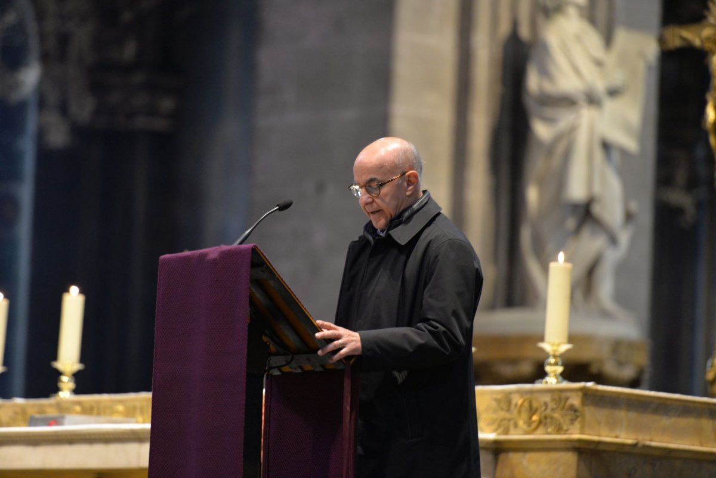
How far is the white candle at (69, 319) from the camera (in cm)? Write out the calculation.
Opposite edges: (74, 285), (68, 362)
Actual span parallel to the image plane ≈ 35.1 cm
Apparent span = √((74 - 68)² + (362 - 285)²) = 77 px
Focal length ≈ 2820 px
Distance = focal length × actual span / apparent span = 2820 × 35.1 / 77 = 1285.5 cm
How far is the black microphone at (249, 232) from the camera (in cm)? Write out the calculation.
Opposite edges: (233, 245), (291, 199)
Actual span parallel to the image plane ≈ 19.7 cm
Apparent span = √((291 - 233)² + (245 - 199)²) = 74 px
Distance = focal length × actual span / apparent span = 2820 × 19.7 / 74 = 750.7 cm
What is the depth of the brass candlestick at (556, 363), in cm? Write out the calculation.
Opposite edges: (552, 343), (552, 384)
Actual span parallel to the image plane ≈ 14.8 cm
Apparent span = 384 - 343 = 41 px
Distance = focal length × actual span / apparent span = 2820 × 14.8 / 41 = 1018.0 cm
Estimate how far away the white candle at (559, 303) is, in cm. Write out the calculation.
Opposite edges: (561, 252), (555, 344)
Actual span parallel to the image plane ≈ 33.1 cm
Apparent span = √((561 - 555)² + (344 - 252)²) = 92 px
Distance = focal length × actual span / apparent span = 2820 × 33.1 / 92 = 1014.6 cm
